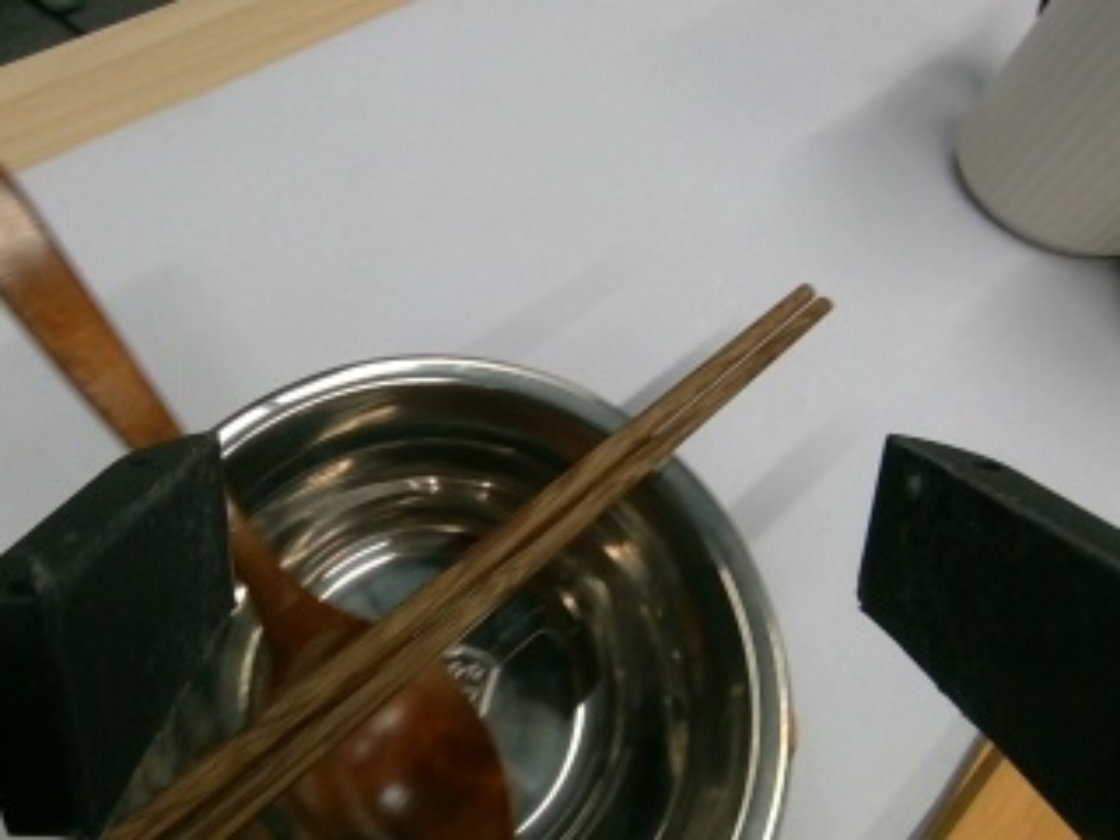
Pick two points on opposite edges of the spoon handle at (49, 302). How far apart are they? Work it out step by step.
Actual size ≈ 1.3 cm
Opposite edges: (23, 324), (78, 281)
Apparent size = √((78 - 23)² + (324 - 281)²) = 70 px
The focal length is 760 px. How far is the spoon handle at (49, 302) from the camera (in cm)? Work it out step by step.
Distance = focal length × actual size / apparent size = 760 × 1.3 / 70 = 14.1 cm
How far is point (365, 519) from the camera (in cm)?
19.1
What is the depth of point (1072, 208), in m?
0.27
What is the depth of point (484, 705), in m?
0.18
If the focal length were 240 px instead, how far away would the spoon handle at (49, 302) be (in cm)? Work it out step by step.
Distance = focal length × actual size / apparent size = 240 × 1.3 / 70 = 4.5 cm
